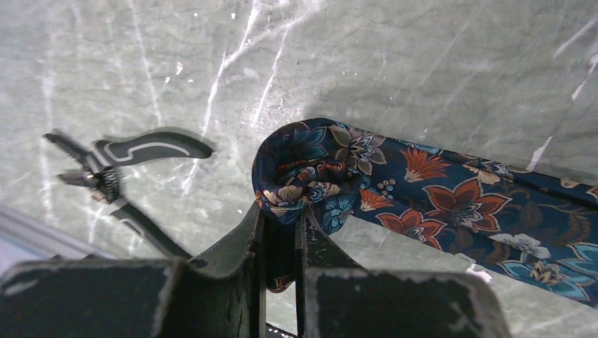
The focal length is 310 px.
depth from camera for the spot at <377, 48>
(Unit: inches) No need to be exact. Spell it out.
five inches

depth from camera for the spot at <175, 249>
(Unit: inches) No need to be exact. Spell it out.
ten inches

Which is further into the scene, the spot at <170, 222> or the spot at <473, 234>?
the spot at <170, 222>

